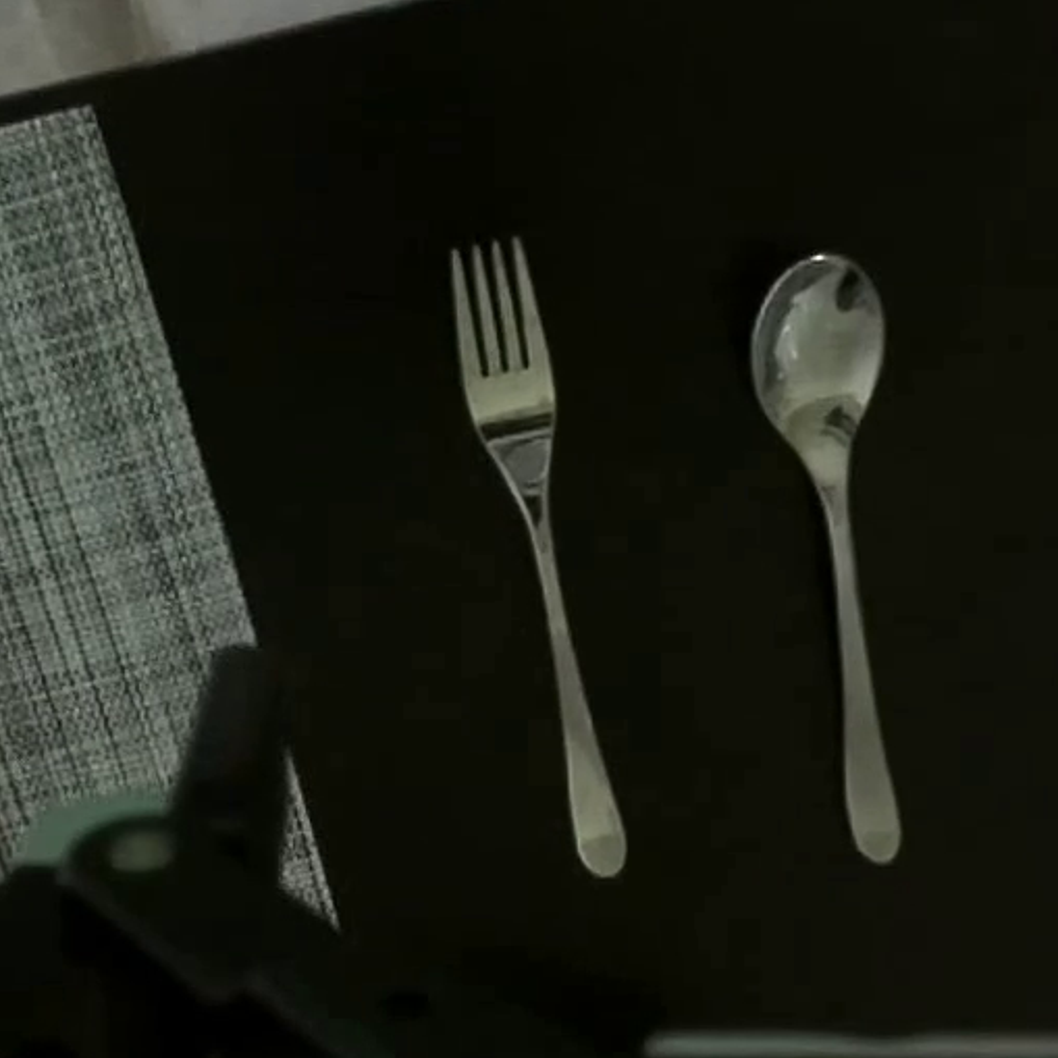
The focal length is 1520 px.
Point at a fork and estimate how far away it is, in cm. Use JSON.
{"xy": [491, 294], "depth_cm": 38.1}
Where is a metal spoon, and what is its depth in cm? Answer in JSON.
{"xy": [824, 314], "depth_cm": 37.1}
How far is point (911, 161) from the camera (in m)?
0.375
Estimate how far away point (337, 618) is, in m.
0.407
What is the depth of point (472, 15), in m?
0.361
